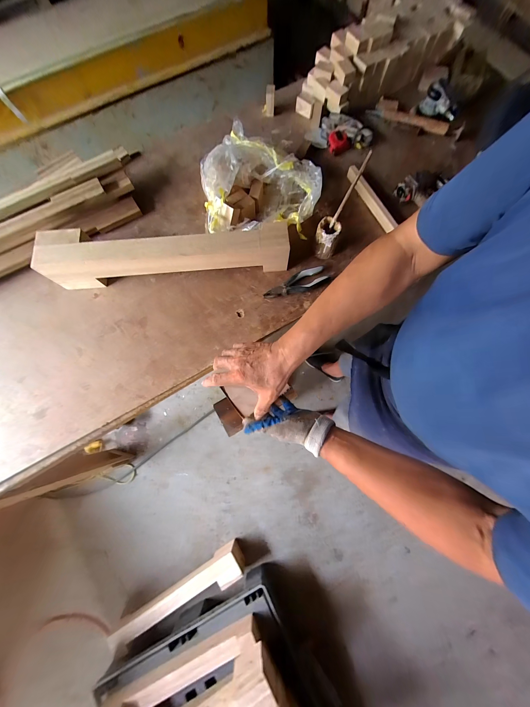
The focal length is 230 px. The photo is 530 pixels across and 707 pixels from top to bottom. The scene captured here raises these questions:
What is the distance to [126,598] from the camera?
3.573ft

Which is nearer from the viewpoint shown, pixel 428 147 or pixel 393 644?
pixel 428 147

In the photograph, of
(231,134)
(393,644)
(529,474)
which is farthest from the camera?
(393,644)

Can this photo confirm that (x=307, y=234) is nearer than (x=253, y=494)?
Yes

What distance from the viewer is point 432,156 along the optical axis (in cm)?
74.5

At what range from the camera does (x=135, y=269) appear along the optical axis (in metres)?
0.606

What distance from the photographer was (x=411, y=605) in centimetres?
105.3

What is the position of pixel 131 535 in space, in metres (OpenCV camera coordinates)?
(-0.680, 0.927, 1.156)

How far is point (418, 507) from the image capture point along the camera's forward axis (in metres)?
0.294

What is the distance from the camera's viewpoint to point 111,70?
1020 mm

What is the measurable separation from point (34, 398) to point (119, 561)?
3.530ft

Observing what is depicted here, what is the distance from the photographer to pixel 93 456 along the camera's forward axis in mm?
1029

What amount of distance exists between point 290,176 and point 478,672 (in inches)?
83.81

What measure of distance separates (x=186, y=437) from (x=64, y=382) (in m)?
0.741

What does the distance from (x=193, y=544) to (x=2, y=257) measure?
136.8 cm

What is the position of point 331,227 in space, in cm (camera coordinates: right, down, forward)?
(18.2, -34.2, 61.6)

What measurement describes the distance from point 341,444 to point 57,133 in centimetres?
204.2

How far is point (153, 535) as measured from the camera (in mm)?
1144

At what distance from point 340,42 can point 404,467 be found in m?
1.030

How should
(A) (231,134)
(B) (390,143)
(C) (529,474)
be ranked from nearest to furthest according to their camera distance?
(C) (529,474)
(A) (231,134)
(B) (390,143)

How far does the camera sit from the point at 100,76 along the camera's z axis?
1.036m

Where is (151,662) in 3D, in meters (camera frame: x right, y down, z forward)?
(-0.456, 1.244, 0.910)

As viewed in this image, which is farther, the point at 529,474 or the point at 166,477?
the point at 166,477
